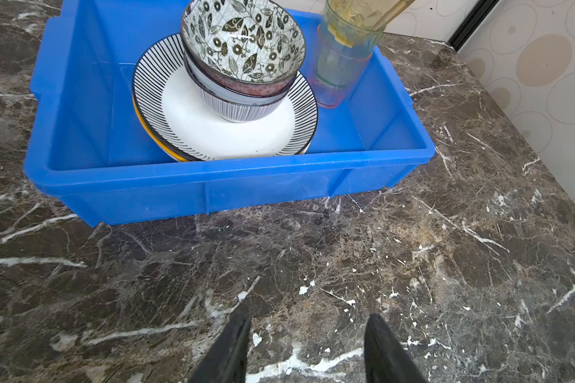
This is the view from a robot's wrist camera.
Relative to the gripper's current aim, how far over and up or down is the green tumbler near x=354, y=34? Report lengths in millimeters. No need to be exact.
right: 65 mm and up: 104 mm
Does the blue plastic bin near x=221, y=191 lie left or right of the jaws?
left
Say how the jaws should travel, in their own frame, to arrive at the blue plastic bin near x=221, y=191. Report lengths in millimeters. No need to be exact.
left: 78 mm, down: 25 mm and forward: 155 mm
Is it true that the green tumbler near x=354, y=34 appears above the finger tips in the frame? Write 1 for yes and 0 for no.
1
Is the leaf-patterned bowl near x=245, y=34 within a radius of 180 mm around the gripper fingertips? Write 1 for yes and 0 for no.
0
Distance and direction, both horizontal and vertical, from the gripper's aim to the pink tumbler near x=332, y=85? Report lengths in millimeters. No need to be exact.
right: 44 mm and up: 44 mm
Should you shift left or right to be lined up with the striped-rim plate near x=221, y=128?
left
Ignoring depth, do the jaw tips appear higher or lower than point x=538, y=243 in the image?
lower
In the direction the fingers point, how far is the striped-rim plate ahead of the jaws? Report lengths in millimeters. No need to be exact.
237 mm
